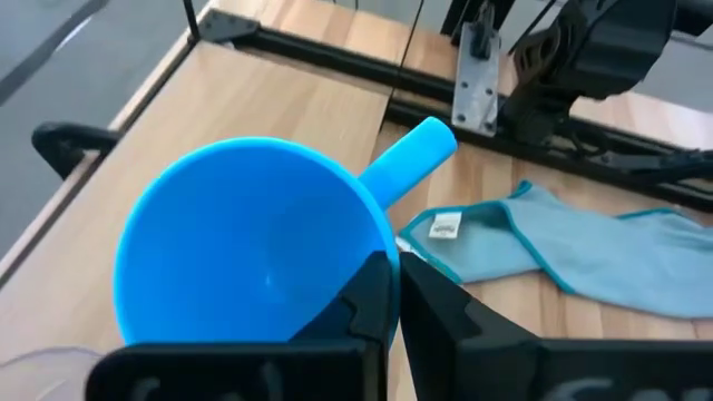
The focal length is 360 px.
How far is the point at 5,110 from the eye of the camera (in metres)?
1.284

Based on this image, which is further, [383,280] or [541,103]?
[541,103]

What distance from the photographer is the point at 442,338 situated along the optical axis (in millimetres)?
62

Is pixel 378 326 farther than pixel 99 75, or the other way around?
pixel 99 75

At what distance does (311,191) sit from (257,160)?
0.026 meters

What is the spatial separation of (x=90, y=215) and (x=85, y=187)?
1.15 inches

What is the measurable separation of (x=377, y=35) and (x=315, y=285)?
1.462ft

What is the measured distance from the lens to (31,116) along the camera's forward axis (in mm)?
1291

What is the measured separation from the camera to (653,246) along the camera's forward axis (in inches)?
14.18

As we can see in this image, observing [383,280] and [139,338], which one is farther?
[139,338]

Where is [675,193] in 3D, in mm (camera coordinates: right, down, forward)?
(347, -12, 392)

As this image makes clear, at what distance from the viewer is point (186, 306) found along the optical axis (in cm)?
12.5

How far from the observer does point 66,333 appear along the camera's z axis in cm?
24.1

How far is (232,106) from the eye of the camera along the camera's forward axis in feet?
1.193

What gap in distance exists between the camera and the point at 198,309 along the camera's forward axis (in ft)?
0.420

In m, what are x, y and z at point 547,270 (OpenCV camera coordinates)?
(0.175, 0.061, 0.334)

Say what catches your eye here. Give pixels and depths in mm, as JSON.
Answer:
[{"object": "handle", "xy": [414, 154], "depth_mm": 134}]

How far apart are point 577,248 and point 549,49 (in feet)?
0.609
